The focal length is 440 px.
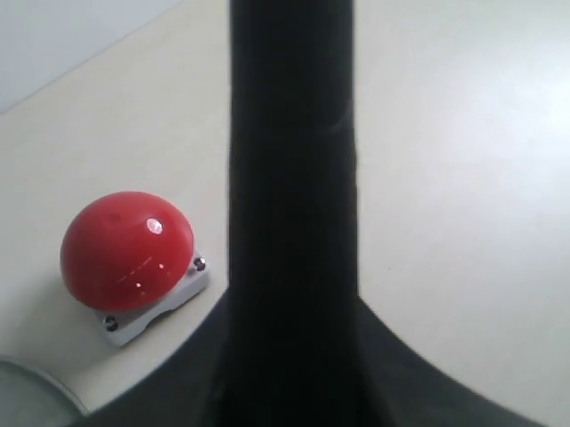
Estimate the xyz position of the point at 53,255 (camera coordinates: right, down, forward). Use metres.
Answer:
(-0.186, 0.050, 0.358)

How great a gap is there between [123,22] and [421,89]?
1.111 feet

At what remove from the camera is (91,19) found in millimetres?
466

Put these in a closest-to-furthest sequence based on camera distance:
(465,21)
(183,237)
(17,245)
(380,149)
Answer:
1. (183,237)
2. (17,245)
3. (380,149)
4. (465,21)

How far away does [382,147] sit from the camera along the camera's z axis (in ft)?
1.376

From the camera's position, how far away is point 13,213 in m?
0.381

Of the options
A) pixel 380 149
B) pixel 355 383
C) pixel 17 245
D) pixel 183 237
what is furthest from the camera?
pixel 380 149

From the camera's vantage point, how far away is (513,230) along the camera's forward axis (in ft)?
1.212

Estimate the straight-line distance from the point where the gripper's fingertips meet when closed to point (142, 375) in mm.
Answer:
232

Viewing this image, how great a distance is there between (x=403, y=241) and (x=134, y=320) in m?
0.216

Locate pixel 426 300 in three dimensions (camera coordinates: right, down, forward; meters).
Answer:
(0.109, 0.081, 0.336)

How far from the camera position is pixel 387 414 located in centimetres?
6.0

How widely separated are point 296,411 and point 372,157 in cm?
36.1

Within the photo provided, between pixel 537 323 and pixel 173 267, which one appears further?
pixel 537 323

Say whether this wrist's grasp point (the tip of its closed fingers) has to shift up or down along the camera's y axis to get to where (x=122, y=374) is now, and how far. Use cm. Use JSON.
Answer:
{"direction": "down", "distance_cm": 9.3}

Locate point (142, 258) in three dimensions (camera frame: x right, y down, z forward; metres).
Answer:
(-0.092, 0.042, 0.287)

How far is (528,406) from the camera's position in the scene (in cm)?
29.6

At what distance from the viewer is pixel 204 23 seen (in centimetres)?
52.6

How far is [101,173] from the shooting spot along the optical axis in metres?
0.403

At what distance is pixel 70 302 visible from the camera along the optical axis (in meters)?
0.335

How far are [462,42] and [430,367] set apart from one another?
0.507 meters

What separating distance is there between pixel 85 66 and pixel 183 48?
0.109 meters

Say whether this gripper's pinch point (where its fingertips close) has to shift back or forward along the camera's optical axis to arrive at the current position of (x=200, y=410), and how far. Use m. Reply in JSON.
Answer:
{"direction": "back", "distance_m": 0.058}

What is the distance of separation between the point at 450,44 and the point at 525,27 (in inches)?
3.94

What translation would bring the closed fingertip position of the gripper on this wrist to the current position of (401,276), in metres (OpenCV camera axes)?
(0.091, 0.033, 0.227)

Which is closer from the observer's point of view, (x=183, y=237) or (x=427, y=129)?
(x=183, y=237)

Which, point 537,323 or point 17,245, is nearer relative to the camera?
point 537,323
